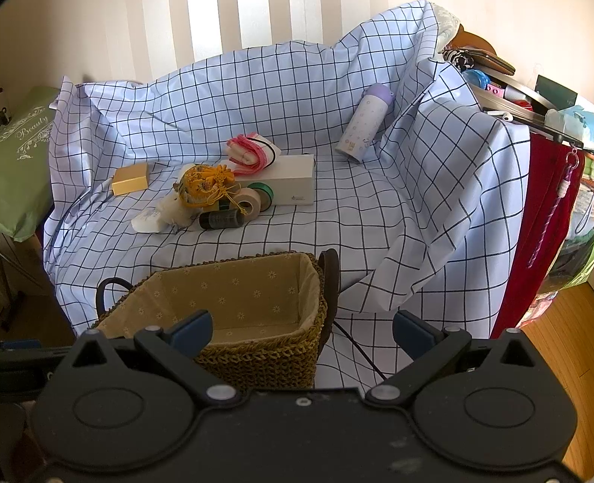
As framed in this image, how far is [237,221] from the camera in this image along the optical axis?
39.6 cm

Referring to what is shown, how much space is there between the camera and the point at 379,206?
41.4 cm

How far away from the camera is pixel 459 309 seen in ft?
0.98

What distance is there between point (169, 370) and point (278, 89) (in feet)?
2.08

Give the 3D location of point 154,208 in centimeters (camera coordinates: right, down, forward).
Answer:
(-26.9, -6.3, 47.9)

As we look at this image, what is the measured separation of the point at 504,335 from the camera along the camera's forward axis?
70 millimetres

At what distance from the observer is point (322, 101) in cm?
57.2

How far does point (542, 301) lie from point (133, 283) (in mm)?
1053

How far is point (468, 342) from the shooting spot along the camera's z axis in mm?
70

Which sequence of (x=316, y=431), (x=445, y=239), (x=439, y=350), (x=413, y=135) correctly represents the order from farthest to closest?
(x=413, y=135) > (x=445, y=239) > (x=439, y=350) > (x=316, y=431)

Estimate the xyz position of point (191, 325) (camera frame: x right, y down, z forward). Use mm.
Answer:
(-42, 33, 102)

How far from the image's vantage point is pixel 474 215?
0.950 feet

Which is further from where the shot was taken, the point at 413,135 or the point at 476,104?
the point at 413,135

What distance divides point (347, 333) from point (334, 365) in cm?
6.9

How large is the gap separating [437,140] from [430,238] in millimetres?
142

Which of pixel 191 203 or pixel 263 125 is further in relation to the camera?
pixel 263 125

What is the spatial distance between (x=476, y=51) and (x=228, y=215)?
0.51 meters

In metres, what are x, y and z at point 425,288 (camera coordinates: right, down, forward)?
(0.170, 0.062, 0.344)

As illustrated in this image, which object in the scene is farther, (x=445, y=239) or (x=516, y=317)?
(x=516, y=317)

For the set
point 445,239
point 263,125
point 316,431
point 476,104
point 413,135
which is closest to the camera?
point 316,431

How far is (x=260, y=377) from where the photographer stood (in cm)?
19.9

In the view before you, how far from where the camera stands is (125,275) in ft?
1.17

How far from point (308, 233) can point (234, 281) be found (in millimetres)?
116
